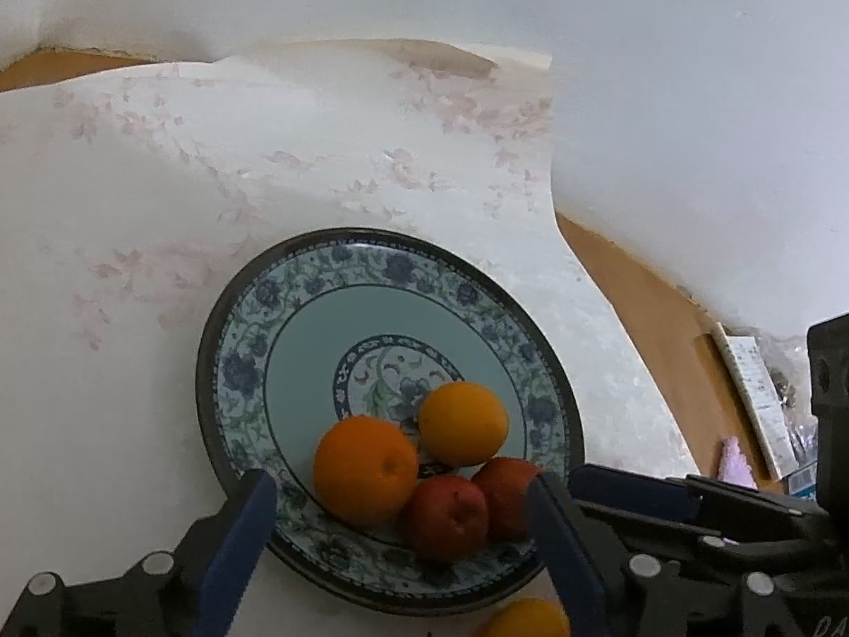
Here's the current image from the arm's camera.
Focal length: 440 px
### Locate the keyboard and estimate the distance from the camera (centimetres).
I don't see any keyboard in this image.

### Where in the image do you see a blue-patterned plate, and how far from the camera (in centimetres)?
[346, 334], 19.2 centimeters

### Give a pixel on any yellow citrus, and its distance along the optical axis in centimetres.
[463, 424], 16.0 centimeters

